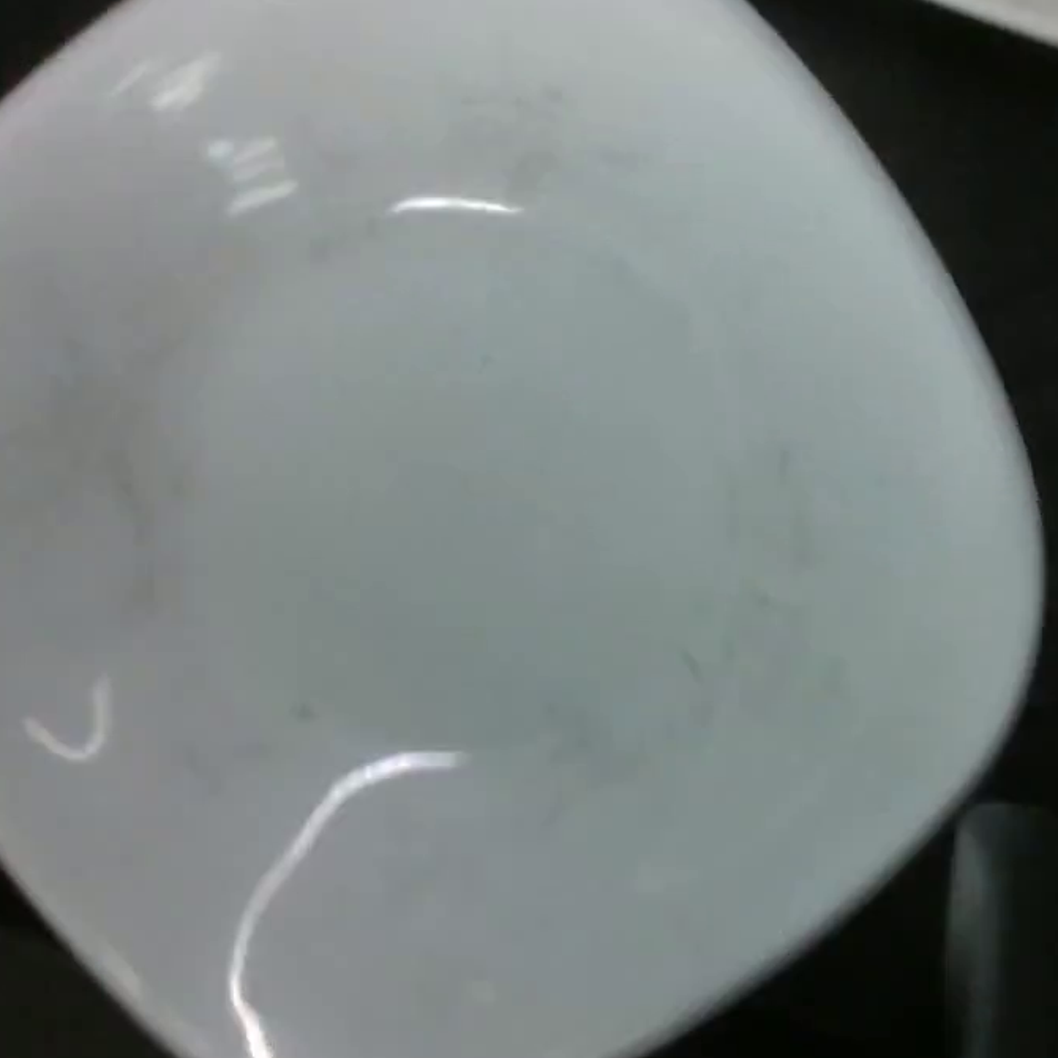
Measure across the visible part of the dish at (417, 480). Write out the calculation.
Real span ~ 13.4 cm
Opposite edges: (92, 30), (765, 972)
Apparent span = sqrt((765 - 92)**2 + (972 - 30)**2) = 1158 px
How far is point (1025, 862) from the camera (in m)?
0.108
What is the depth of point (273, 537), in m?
0.191
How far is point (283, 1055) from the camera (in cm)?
17.3
